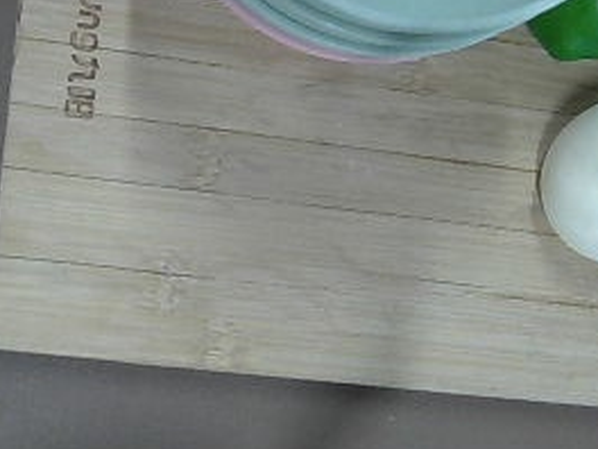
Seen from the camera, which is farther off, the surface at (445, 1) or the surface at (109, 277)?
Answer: the surface at (109, 277)
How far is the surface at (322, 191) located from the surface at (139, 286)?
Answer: approximately 7.4 centimetres
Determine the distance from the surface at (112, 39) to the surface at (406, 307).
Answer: approximately 14.3 centimetres
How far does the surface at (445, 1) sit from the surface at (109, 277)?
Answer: approximately 14.9 centimetres
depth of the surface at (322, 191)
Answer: approximately 37.7 centimetres
